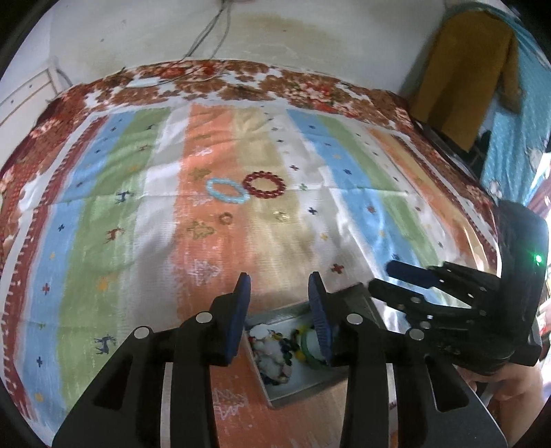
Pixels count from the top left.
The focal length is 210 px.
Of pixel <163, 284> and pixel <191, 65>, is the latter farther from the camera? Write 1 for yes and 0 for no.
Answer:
1
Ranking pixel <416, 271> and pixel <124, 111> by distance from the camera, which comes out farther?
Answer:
pixel <124, 111>
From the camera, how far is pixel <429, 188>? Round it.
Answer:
approx. 58 centimetres
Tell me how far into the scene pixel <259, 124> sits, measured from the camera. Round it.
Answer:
approx. 53 centimetres
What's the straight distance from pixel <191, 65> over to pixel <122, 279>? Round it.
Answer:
approx. 92 centimetres
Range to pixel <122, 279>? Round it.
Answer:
approx. 21 centimetres
